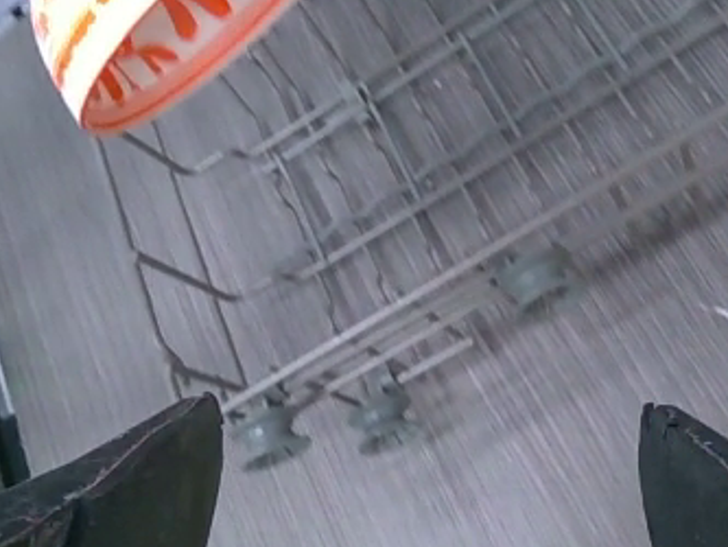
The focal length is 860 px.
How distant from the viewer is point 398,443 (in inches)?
16.06

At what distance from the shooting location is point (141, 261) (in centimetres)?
50.2

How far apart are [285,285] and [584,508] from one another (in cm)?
19.6

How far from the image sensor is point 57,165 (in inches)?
22.21

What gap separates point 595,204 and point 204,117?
24.3 cm

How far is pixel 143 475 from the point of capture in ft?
0.37

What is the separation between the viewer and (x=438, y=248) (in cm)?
42.7

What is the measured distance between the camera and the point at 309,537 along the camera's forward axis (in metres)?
0.42

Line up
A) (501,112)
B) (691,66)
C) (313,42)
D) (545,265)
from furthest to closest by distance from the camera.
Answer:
(313,42)
(501,112)
(691,66)
(545,265)

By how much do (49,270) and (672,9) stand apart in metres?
0.39

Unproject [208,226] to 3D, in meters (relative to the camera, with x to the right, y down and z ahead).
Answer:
(-0.087, -0.026, 0.496)

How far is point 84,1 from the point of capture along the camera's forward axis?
217mm

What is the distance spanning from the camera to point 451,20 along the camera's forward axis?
0.46 meters

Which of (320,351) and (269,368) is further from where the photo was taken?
(269,368)

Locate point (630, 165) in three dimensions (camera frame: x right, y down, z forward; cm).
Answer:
(10.8, -4.4, 34.0)

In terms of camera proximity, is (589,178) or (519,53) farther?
(519,53)

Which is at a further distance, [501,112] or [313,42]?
[313,42]

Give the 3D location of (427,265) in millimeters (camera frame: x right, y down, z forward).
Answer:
(32, -3, 428)

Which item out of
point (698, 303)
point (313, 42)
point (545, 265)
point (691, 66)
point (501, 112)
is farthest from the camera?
point (313, 42)

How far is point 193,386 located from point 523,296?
22.7cm

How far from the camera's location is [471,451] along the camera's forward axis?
1.283 feet

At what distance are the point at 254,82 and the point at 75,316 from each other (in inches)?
6.86

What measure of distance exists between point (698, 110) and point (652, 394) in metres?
0.13
